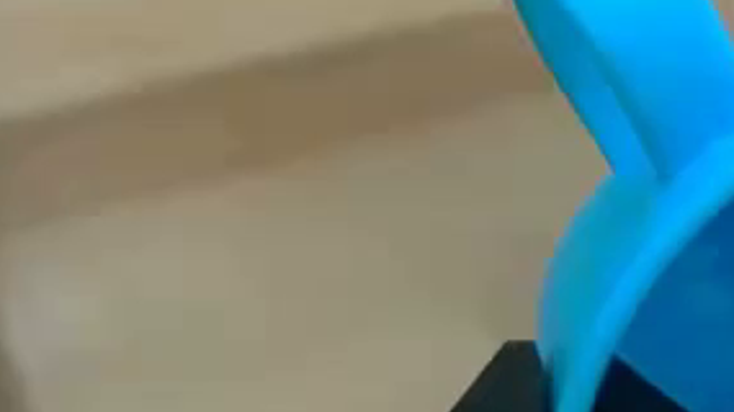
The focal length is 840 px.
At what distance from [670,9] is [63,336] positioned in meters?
0.181

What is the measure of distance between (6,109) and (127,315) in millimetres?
58

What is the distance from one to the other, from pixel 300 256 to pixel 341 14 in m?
0.061

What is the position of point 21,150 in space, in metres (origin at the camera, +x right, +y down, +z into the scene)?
(-0.083, -0.013, 0.216)

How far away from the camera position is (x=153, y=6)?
21.0 centimetres

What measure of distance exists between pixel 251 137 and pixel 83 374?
0.247 ft

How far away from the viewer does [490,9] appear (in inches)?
7.97

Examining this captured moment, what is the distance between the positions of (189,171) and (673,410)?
0.158 m

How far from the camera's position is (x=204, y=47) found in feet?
0.692

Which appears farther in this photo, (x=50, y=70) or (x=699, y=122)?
(x=50, y=70)

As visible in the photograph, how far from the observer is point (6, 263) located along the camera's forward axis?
0.721 feet

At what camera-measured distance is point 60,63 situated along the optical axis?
213 millimetres

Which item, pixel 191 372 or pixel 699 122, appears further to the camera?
pixel 191 372

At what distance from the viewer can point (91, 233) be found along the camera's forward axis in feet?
0.717

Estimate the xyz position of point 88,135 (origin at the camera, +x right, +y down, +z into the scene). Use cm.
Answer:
(-6.7, -1.7, 21.6)

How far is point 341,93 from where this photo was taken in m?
0.210

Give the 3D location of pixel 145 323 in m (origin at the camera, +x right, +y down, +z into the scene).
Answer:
(-0.056, 0.030, 0.222)

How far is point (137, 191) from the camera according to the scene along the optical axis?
8.58 inches

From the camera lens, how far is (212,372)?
8.80 inches

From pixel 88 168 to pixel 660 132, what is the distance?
16.3cm
